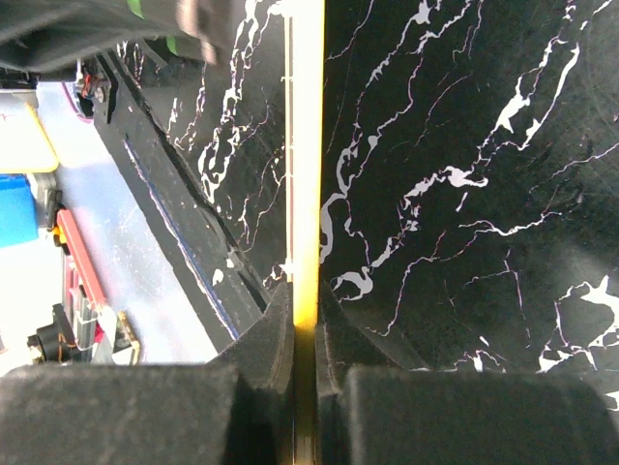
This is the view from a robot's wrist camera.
depth at pixel (x=610, y=306) (inches):
6.7
depth at pixel (x=60, y=242) (inches):
35.1
dist pixel (x=255, y=232) to pixel (x=378, y=131) (inches):
6.2
pixel (x=378, y=131) or pixel (x=539, y=277) farther away:
pixel (x=378, y=131)
